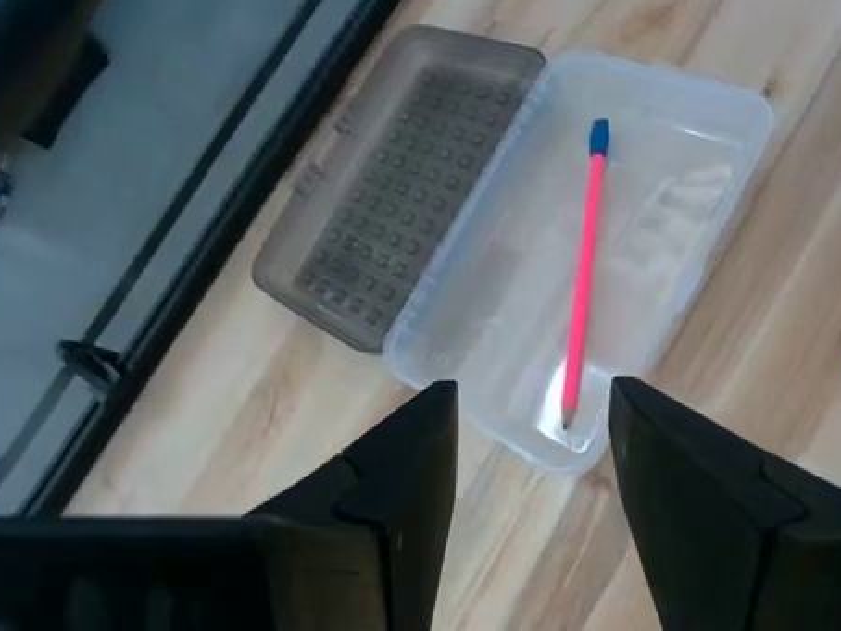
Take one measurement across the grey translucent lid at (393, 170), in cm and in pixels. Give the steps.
True size ~ 22.1 cm
Endpoints: (307, 319), (472, 36)
Apparent size = sqrt((472 - 307)**2 + (319 - 36)**2) = 328 px
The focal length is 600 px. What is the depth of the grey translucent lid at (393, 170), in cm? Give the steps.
Depth = focal length * true size / apparent size = 600 * 22.1 / 328 = 40.4 cm
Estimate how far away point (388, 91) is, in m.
0.438
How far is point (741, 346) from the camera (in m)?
0.299
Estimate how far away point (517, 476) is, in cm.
32.3
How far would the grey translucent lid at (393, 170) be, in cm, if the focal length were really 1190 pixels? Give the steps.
Depth = focal length * true size / apparent size = 1190 * 22.1 / 328 = 80.2 cm
